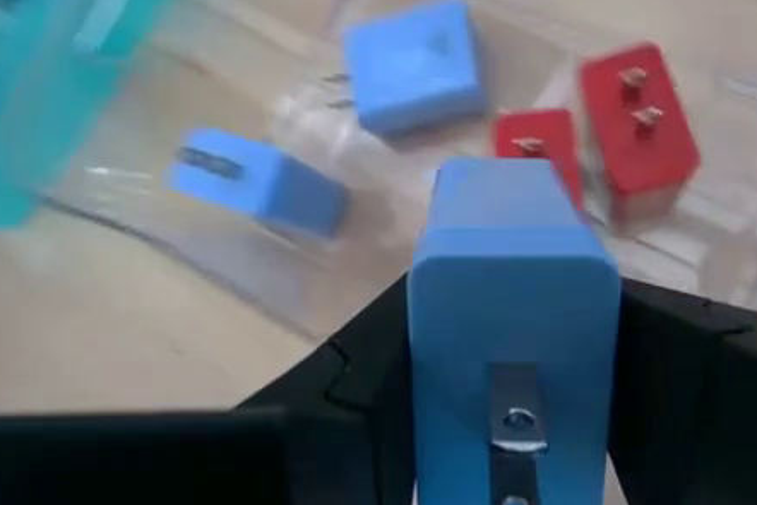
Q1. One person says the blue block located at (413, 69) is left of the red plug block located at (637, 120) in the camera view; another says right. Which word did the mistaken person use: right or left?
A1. right

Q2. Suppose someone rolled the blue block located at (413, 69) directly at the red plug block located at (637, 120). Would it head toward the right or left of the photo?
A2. right

